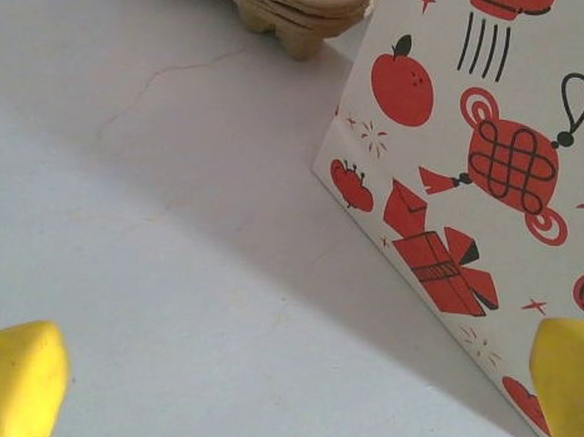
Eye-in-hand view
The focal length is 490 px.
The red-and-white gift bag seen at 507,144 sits 12cm from the gripper's fingertips.
